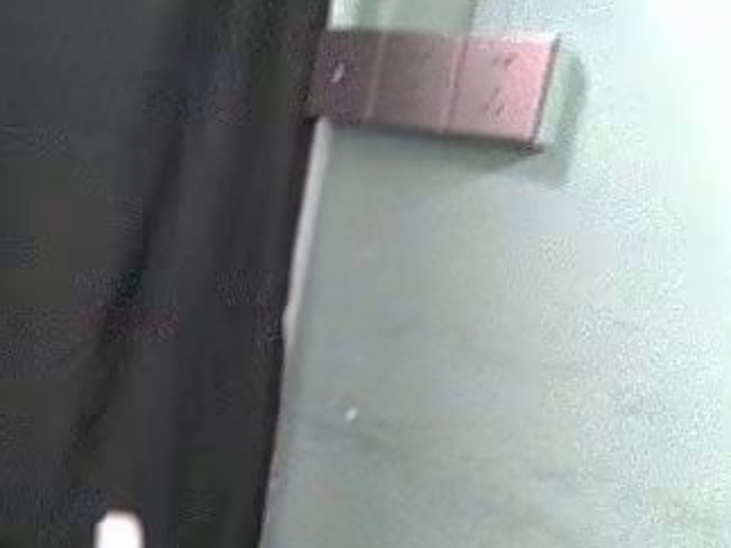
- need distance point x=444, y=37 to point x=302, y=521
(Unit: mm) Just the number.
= 524
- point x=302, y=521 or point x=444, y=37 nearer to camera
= point x=444, y=37
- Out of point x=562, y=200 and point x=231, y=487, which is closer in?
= point x=562, y=200
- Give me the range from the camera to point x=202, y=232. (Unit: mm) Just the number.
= 922
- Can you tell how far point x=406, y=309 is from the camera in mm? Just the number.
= 904
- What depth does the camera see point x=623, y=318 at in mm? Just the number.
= 774
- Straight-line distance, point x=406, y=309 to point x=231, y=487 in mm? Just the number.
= 278
